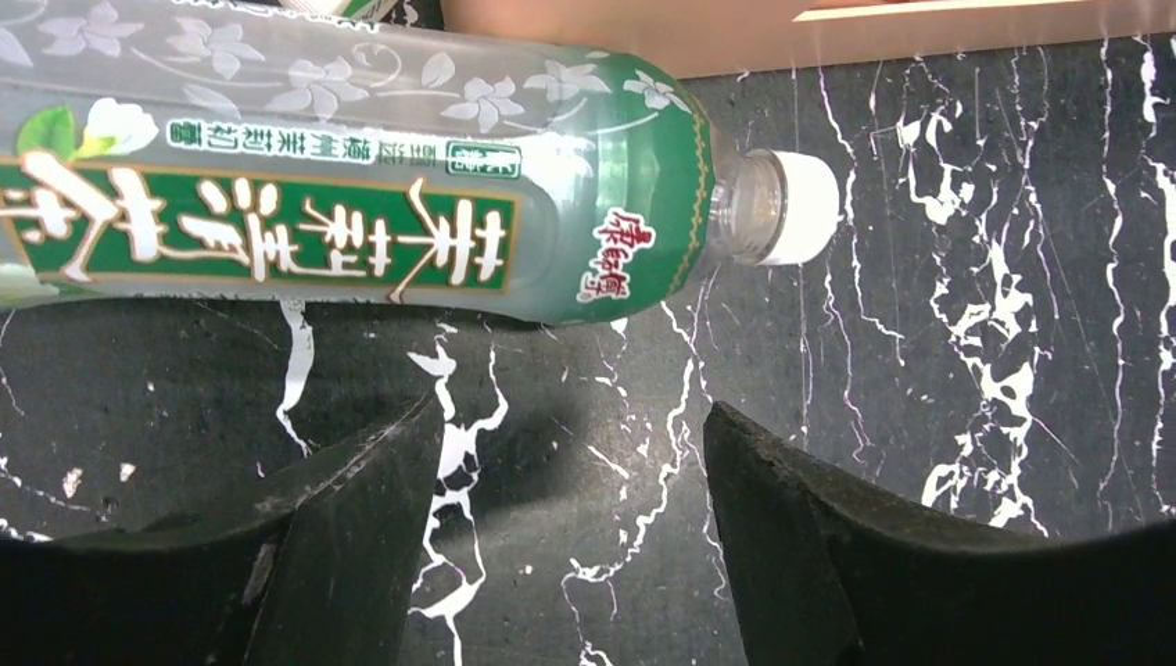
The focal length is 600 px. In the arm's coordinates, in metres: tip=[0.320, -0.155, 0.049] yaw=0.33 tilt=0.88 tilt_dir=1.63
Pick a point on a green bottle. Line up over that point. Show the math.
Green bottle: at (258, 151)
Spot straight below the gripper: (536, 396)
Error right in the picture ~ -0.063 m
Error up in the picture ~ 0.052 m
Picture right, in the arm's axes = (cos(yaw), sin(yaw)) = (cos(0.33), sin(0.33)) = (0.946, 0.324)
Picture up, in the arm's axes = (-sin(yaw), cos(yaw)) = (-0.324, 0.946)
Move = error right * picture right + error up * picture up = -0.063 * (0.946, 0.324) + 0.052 * (-0.324, 0.946) = (-0.076, 0.029) m
New position = tip + move = (0.320, -0.155) + (-0.076, 0.029) = (0.244, -0.126) m
Distance to move = sqrt((-0.076)**2 + 0.029**2) = 0.081 m
Lined up to begin with (within 0.02 m)? 0.081 >= 0.02, so no
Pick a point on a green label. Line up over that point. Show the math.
Green label: at (104, 221)
Spot straight below the gripper: (536, 396)
Error right in the picture ~ -0.088 m
Error up in the picture ~ 0.040 m
Picture right, in the arm's axes = (cos(yaw), sin(yaw)) = (cos(0.33), sin(0.33)) = (0.946, 0.324)
Picture up, in the arm's axes = (-sin(yaw), cos(yaw)) = (-0.324, 0.946)
Move = error right * picture right + error up * picture up = -0.088 * (0.946, 0.324) + 0.040 * (-0.324, 0.946) = (-0.096, 0.009) m
New position = tip + move = (0.320, -0.155) + (-0.096, 0.009) = (0.224, -0.146) m
Distance to move = sqrt((-0.096)**2 + 0.009**2) = 0.096 m
Lined up to begin with (within 0.02 m)? 0.096 >= 0.02, so no
